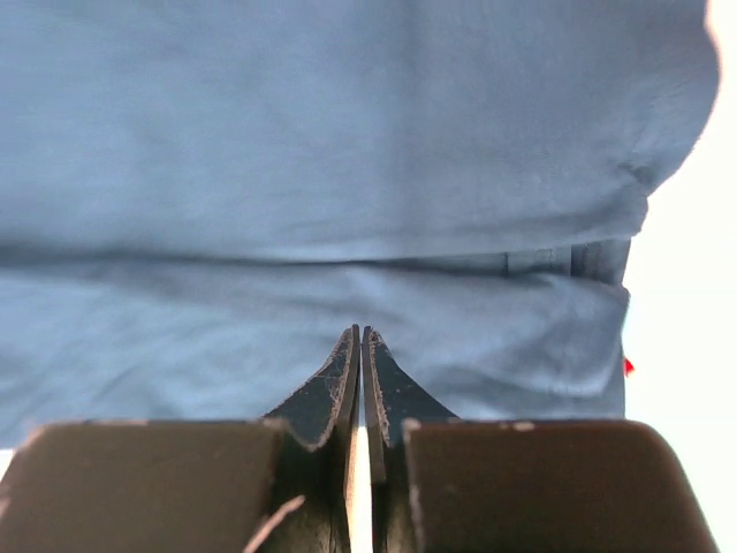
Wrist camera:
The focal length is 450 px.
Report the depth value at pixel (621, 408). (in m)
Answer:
0.188 m
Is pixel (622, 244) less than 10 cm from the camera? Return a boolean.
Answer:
False
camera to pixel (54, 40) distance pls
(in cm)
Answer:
15.8 cm
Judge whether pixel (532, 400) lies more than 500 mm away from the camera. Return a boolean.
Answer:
False
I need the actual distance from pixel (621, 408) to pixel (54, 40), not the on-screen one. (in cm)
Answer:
26.0 cm
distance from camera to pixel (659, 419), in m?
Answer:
0.216 m
